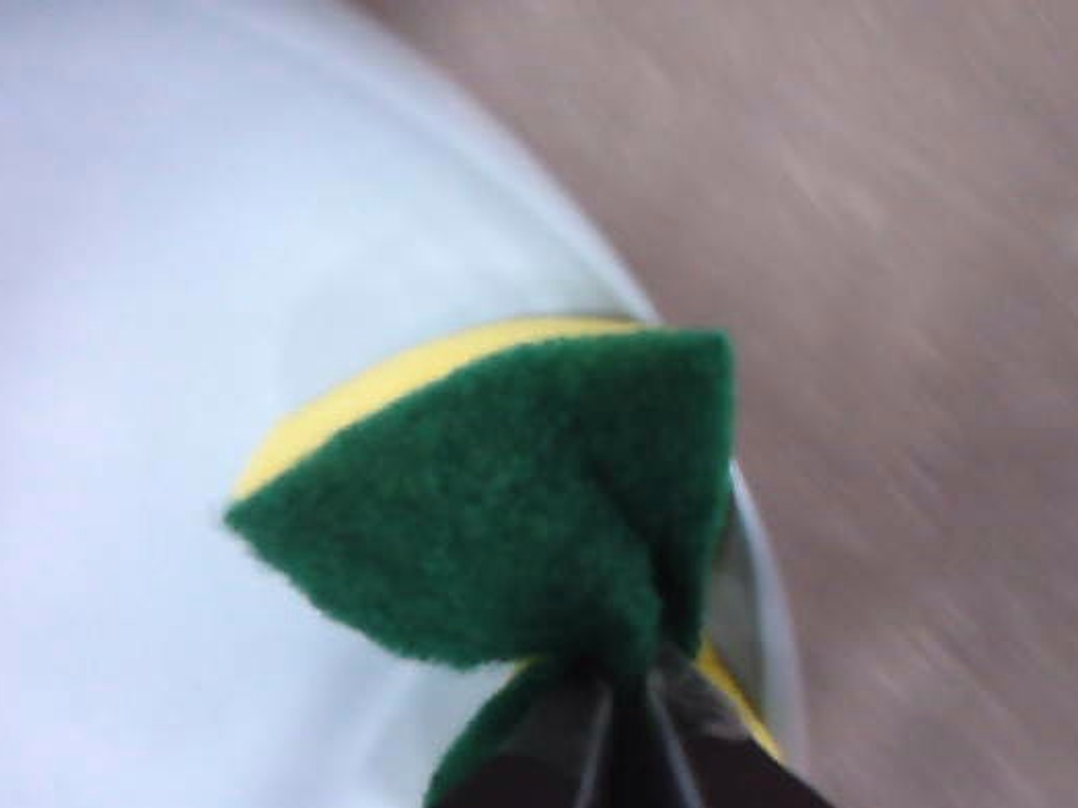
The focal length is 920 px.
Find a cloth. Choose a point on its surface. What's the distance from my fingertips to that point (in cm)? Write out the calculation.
Where the fingertips would meet: pixel (628, 669), depth ~ 13.4 cm
Cloth: pixel (500, 517), depth ~ 12.3 cm
Forward = object depth - fingertip depth = 12.3 - 13.4 = -1.1 cm
Right of the fingertips ~ -1.7 cm
Down from the fingertips ~ -2.2 cm
Total distance = sqrt(forward**2 + right**2 + down**2) = sqrt((-1.1)**2 + (-1.7)**2 + (-2.2)**2) = 3.0 cm
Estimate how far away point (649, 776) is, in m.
0.107
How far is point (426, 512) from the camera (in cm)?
12.2
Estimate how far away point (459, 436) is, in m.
0.123
